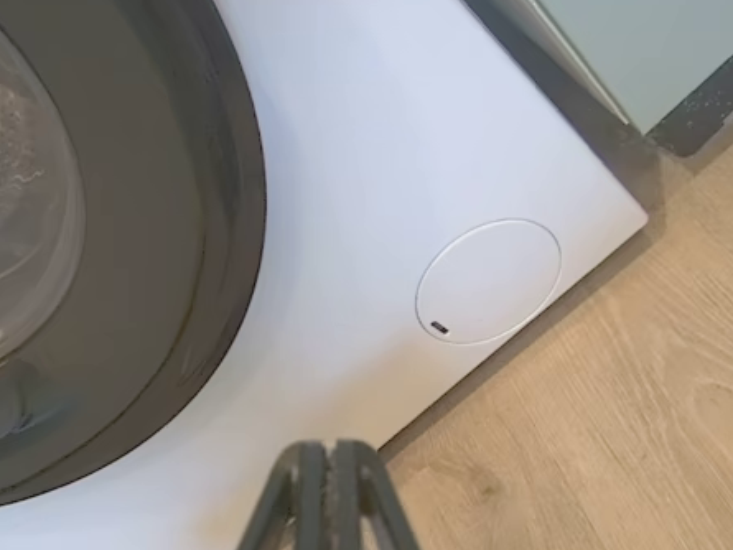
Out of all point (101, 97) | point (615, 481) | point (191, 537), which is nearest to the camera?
point (101, 97)

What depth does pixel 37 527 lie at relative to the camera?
623mm

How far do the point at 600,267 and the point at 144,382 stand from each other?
36.3 centimetres

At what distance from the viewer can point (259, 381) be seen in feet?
1.934

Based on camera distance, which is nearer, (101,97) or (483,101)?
(101,97)

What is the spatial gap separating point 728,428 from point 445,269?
0.681 feet

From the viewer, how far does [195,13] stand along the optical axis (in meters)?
0.386

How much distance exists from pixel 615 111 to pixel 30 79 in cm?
36.0

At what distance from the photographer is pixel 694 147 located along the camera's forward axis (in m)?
0.592

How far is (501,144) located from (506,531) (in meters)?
0.278

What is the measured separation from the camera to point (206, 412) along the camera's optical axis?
0.594 m

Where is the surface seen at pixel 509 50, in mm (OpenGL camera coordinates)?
(84, 133, -499)

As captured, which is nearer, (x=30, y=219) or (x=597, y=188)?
(x=30, y=219)

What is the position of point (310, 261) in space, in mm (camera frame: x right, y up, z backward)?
(-38, 9, -537)

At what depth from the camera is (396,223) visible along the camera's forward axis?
0.538m

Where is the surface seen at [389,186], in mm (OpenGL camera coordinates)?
(13, 55, -521)

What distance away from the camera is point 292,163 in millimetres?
492

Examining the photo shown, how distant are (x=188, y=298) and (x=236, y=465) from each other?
20.8cm

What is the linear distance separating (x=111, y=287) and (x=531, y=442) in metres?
0.330

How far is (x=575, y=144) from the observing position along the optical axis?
54.4cm

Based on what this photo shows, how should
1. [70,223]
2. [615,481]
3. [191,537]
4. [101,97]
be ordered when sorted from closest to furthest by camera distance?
1. [101,97]
2. [70,223]
3. [615,481]
4. [191,537]

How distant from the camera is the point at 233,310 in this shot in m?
0.490
